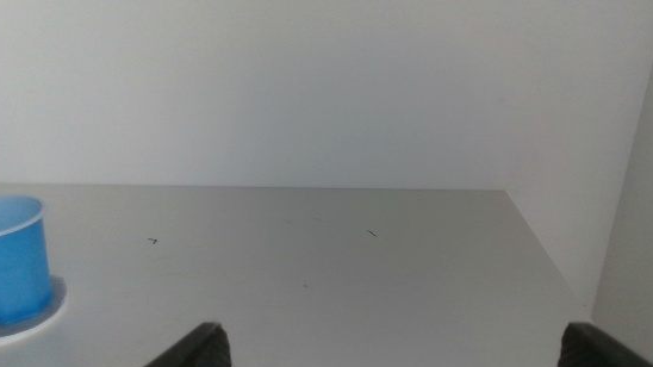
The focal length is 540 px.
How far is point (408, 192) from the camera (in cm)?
65.1
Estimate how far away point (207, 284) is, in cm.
45.8
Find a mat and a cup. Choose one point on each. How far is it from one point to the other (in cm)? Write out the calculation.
Mat: at (42, 316), depth: about 40.6 cm
Cup: at (13, 257), depth: about 38.1 cm
Gap in the image plane: about 4.6 cm
Depth gap = 40.6 - 38.1 = 2.5 cm
Straight-line distance = sqrt(gap in the image plane^2 + depth gap^2) = sqrt(4.6^2 + 2.5^2) = 5.2 cm
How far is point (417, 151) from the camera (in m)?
0.652
